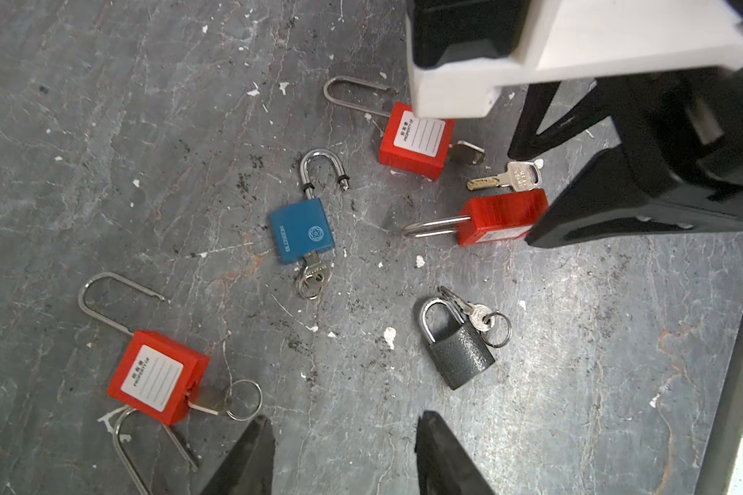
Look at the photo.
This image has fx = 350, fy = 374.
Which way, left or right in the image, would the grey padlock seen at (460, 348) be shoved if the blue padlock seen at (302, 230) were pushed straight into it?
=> Right
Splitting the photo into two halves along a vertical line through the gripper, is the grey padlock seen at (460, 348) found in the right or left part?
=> Right
